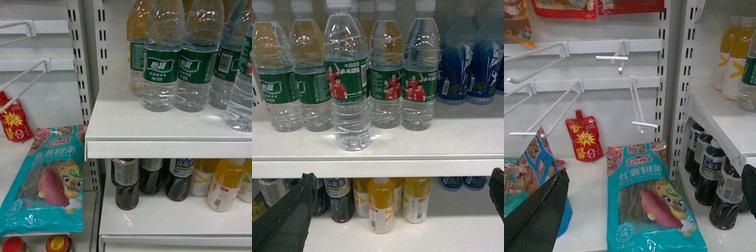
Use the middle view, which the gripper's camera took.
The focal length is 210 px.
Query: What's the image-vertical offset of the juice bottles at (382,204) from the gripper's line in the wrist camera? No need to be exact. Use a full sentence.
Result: The up/down move of the end effector in its own frame that lines it up with the juice bottles at (382,204) is 32 cm down.
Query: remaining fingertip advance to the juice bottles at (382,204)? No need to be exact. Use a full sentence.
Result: The forward offset of the juice bottles at (382,204) from the gripper's fingertips along the approach axis is 26 cm.
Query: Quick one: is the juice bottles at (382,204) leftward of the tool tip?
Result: Yes
